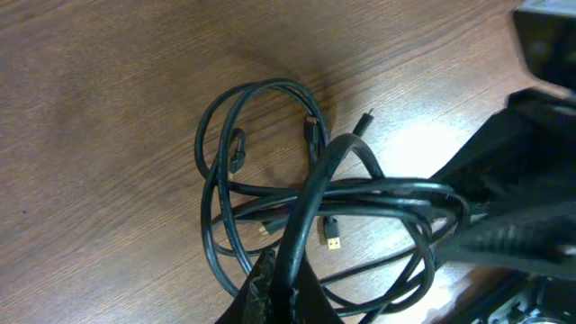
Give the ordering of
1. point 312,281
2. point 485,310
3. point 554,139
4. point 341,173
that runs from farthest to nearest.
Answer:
1. point 485,310
2. point 341,173
3. point 554,139
4. point 312,281

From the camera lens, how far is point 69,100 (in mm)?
238

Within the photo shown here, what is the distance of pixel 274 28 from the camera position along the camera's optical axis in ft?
0.901

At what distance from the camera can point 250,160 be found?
0.284 m

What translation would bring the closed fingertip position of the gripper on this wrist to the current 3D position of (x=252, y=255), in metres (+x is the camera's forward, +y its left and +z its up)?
(0.193, 0.035, -0.057)

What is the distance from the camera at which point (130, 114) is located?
0.826 feet

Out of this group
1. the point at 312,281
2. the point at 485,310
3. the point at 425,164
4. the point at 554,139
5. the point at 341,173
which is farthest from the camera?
the point at 485,310

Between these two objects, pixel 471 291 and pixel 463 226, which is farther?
pixel 471 291

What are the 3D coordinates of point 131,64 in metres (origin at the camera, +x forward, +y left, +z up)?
(0.247, 0.134, 0.084)

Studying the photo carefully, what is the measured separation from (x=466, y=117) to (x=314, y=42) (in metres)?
0.207

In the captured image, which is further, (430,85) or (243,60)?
(430,85)

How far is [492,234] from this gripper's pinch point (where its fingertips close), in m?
0.116

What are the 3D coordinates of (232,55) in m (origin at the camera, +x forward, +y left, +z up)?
(0.268, 0.052, 0.098)

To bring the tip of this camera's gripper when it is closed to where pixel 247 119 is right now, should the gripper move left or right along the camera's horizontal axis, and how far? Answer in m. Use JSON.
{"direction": "left", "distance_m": 0.038}

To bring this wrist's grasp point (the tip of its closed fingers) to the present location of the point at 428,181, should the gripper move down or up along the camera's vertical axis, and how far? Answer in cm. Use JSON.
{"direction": "up", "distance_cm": 2.4}

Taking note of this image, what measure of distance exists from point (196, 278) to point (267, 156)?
139 mm

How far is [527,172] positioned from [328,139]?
0.173 m

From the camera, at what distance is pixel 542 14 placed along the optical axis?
120mm

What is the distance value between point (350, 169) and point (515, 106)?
0.166 meters

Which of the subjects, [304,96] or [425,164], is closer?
[304,96]

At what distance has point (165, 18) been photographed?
0.819 feet

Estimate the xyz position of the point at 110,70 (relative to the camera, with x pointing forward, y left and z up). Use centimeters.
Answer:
(24.4, 15.0, 7.7)

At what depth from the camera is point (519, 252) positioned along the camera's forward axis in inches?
5.78

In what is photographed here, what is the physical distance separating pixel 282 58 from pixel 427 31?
0.169 metres

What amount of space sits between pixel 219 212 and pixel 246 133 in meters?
0.080

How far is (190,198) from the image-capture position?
0.898 ft

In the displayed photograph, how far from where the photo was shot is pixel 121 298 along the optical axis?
26.8 centimetres
